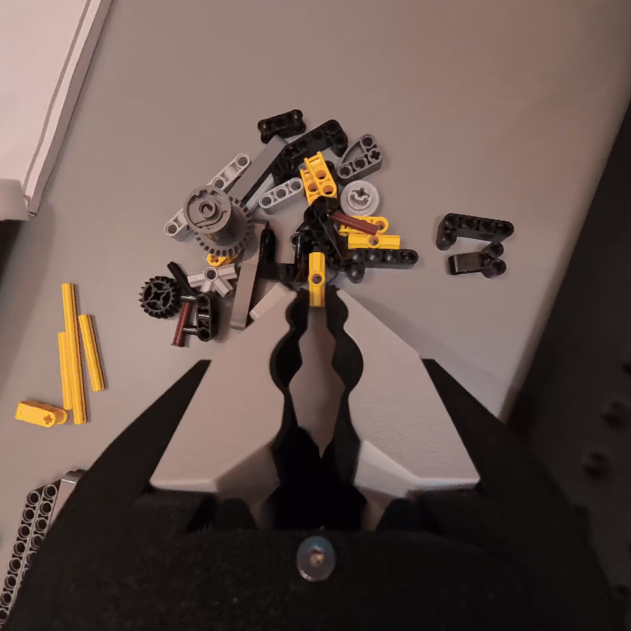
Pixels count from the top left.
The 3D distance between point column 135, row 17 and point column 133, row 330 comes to 17.0 centimetres.
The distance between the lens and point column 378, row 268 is 15.9 centimetres.
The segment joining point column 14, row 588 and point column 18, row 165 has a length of 21.1 centimetres.
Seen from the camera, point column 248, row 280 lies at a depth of 15.7 centimetres.
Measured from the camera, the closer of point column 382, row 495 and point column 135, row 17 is point column 382, row 495.
